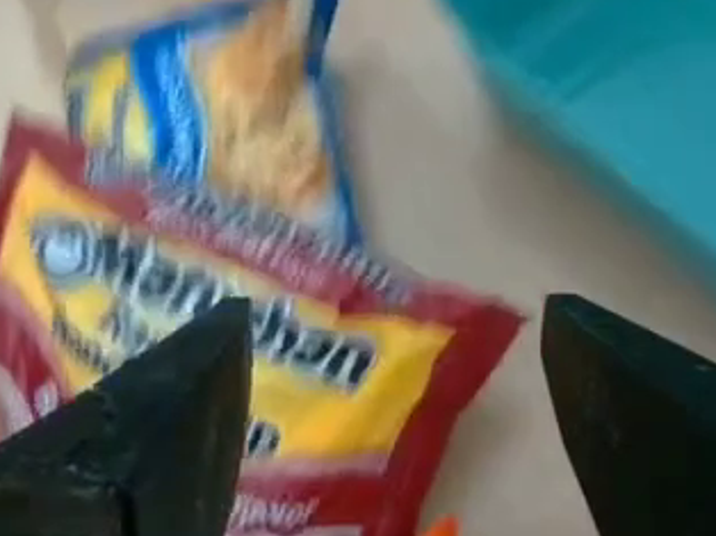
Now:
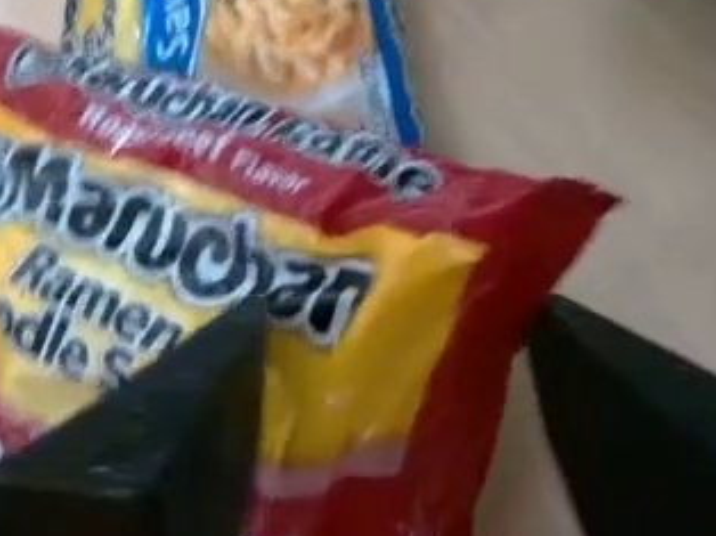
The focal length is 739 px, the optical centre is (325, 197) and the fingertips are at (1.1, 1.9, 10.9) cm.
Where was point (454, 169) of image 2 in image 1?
[424, 281]
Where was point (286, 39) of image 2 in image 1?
[273, 173]
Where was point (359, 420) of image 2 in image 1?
[359, 438]
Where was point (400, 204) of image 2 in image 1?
[391, 301]
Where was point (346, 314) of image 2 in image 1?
[351, 367]
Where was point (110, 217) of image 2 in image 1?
[173, 285]
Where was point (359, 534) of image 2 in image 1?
[352, 510]
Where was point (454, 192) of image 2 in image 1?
[430, 298]
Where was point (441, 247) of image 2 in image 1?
[420, 334]
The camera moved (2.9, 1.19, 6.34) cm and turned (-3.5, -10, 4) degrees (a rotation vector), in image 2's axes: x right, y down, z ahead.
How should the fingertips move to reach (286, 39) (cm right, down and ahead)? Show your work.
Same point in image 1: (273, 173)
Lens distortion: small
Corrected for the turn = (273, 173) rotated by (3.5, 10, -4) degrees = (399, 127)
Disparity in x = 399 - 286 = 113 px
Pixels from centre = 399 - 325 = 74 px
Depth = (focal length · move right - pixels from centre · move ahead) / disparity = (739 · 2.9 - 74 · 6.34) / 113 = (2143.1 - 469.16) / 113 = 1673.94 / 113 = 14.8 cm
Right of the camera = (x - centre x) · depth / focal length = (286 - 325) · 14.8 / 739 = -0.8 cm
Down from the camera = (y - centre y) · depth / focal length = (39 - 197) · 14.8 / 739 = -3.2 cm
From the fingertips = (right, down, depth) - fingertips = (-0.8, -3.2, 14.8) - (1.1, 1.9, 10.9) = (-1.9, -5.1, 3.9) cm
Would closing now pinch that exact spot? no
